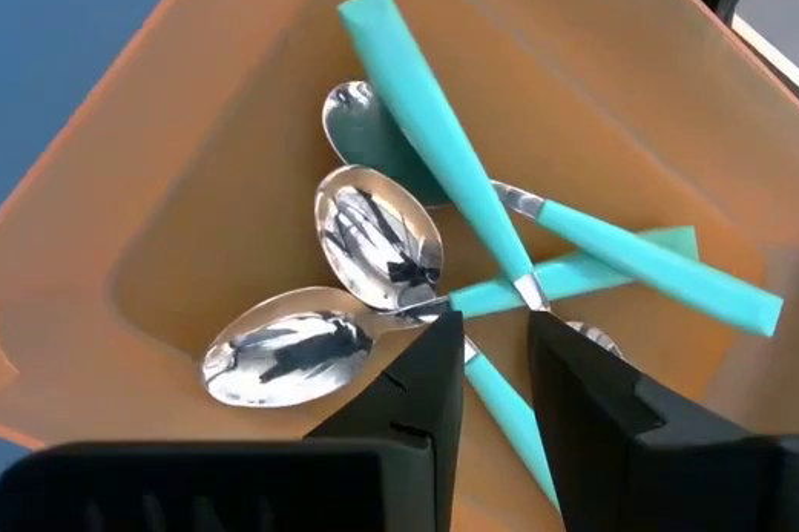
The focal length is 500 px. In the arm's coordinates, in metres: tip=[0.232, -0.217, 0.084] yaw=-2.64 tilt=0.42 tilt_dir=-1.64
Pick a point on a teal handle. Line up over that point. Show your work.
Teal handle: pixel (397, 71)
Spot straight below the gripper: (439, 305)
Offset right in the image ≈ -0.018 m
Offset up in the image ≈ 0.075 m
Image right, in the arm's axes = (cos(yaw), sin(yaw)) = (cos(-2.64), sin(-2.64)) = (-0.877, -0.481)
Image up, in the arm's axes = (-sin(yaw), cos(yaw)) = (0.481, -0.877)
Move = offset right × image right + offset up × image up = -0.018 × (-0.877, -0.481) + 0.075 × (0.481, -0.877) = (0.052, -0.057) m
Target = tip + move = (0.232, -0.217) + (0.052, -0.057) = (0.284, -0.274) m
Distance to move = √(0.052² + (-0.057)²) = 0.077 m
Lined up before moving (within 0.02 m)? 0.077 ≥ 0.02, so no
